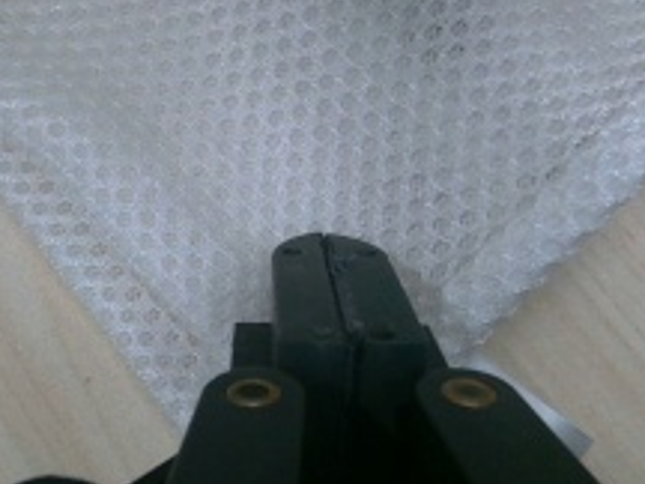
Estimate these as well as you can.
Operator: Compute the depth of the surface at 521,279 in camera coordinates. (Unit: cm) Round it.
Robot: 10
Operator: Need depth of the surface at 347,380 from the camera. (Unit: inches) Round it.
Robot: 3
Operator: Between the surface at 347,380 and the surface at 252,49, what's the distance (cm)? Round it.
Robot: 6
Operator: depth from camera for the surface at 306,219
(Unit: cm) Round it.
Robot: 10
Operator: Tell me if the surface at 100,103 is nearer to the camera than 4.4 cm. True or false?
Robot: false
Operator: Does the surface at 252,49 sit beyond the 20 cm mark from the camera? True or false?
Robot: false
